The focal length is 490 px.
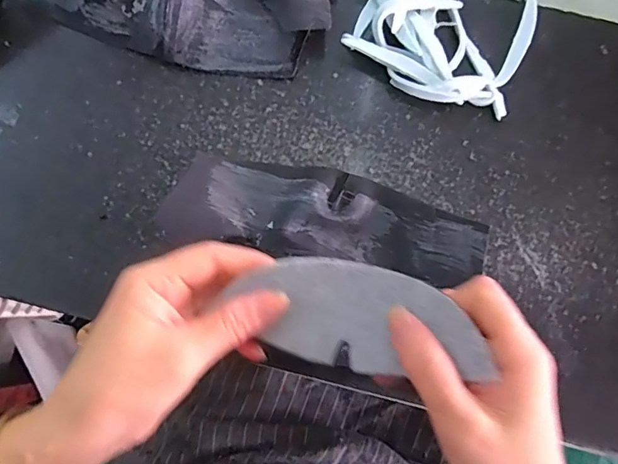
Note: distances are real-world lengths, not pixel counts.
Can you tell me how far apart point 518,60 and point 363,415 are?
1.001 feet

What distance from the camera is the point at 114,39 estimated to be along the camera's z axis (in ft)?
1.16

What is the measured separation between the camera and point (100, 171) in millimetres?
338

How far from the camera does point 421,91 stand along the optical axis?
1.118 ft

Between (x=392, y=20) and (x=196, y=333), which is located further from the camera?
(x=392, y=20)

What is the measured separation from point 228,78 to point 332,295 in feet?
0.61

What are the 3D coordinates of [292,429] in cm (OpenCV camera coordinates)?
(-1.3, 15.9, 40.0)

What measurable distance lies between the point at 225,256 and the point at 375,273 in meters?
0.08

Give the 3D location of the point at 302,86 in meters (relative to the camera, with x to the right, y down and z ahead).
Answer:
(-0.005, -0.104, 0.353)

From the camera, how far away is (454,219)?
32.2 cm

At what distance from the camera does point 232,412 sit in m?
0.41

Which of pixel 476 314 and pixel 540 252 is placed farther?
pixel 540 252

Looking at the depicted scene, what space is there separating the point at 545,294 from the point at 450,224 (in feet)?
0.26

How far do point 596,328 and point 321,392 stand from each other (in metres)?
0.22

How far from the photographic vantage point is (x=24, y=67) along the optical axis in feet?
1.16

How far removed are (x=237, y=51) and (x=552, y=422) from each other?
0.979 ft

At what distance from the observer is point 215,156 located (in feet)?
1.11

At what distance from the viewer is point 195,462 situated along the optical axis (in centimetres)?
39.1

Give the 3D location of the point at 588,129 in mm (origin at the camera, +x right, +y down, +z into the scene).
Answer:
(197, -72, 348)

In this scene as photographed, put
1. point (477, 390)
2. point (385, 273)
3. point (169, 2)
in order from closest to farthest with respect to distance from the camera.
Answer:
1. point (477, 390)
2. point (385, 273)
3. point (169, 2)

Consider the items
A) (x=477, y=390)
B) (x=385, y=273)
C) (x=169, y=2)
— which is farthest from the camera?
(x=169, y=2)

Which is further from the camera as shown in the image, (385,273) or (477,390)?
(385,273)

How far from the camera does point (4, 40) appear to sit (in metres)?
0.35
